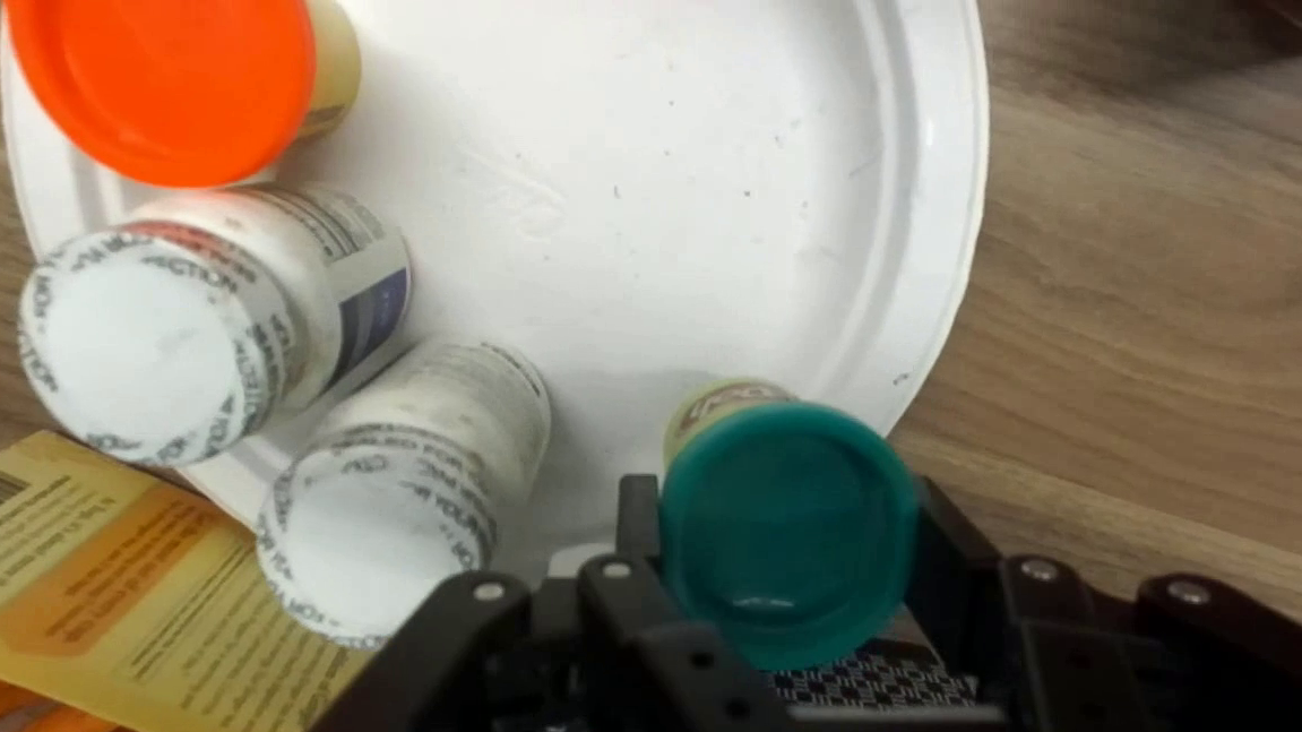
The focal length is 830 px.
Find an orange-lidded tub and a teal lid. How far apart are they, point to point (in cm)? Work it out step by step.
Orange-lidded tub: pixel (170, 79), depth ~ 14.7 cm
Teal lid: pixel (783, 554), depth ~ 15.7 cm
Gap in the image plane ~ 14.0 cm
Depth gap = 15.7 - 14.7 = 1.0 cm
Straight-line distance = sqrt(gap in the image plane**2 + depth gap**2) = sqrt(14.0**2 + 1.0**2) = 14.0 cm
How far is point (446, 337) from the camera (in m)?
0.212
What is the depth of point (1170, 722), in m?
0.115
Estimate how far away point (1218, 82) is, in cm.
19.5
